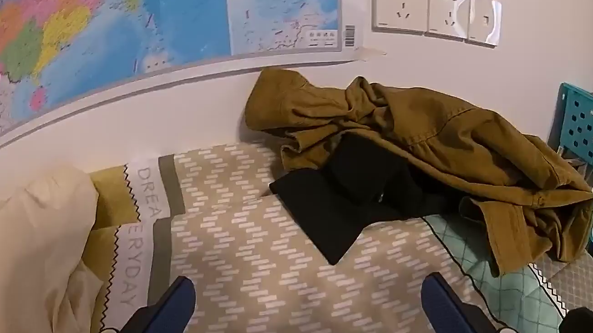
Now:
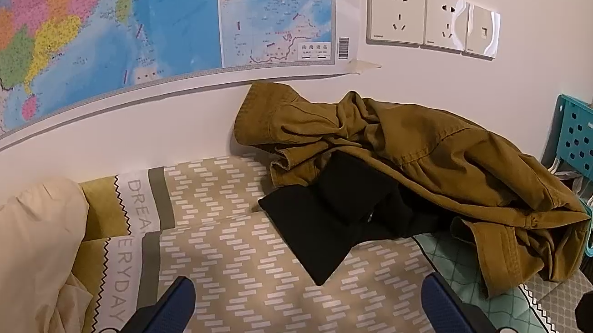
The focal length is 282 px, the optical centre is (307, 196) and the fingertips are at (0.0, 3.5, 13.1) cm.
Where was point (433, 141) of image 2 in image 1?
[440, 121]
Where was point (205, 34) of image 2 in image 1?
[214, 23]
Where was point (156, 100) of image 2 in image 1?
[167, 87]
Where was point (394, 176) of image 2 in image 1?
[404, 156]
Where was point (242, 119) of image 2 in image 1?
[253, 105]
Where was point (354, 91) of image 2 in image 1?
[362, 77]
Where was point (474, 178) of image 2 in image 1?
[481, 157]
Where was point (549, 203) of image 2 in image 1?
[554, 181]
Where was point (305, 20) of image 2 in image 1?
[312, 9]
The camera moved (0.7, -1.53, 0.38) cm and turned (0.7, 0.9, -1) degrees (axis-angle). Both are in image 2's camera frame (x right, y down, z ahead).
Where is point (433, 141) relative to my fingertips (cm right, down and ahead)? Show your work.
In image 1: (440, 121)
Lens distortion: too large to triangulate
Estimated depth ≈ 25.1 cm
Right of the camera ≈ 12.2 cm
Down from the camera ≈ -5.4 cm
From the fingertips = (right, down, depth) − fingertips = (12.2, -5.4, 25.1) − (0.0, 3.5, 13.1) = (12.2, -8.9, 12.0) cm
Would the fingertips close on that exact spot? no
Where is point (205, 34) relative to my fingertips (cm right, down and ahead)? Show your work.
In image 1: (214, 23)
Lens distortion: too large to triangulate
Estimated depth ≈ 24.6 cm
Right of the camera ≈ -10.8 cm
Down from the camera ≈ -17.0 cm
From the fingertips = (right, down, depth) − fingertips = (-10.8, -17.0, 24.6) − (0.0, 3.5, 13.1) = (-10.8, -20.5, 11.5) cm
Would the fingertips close on that exact spot? no
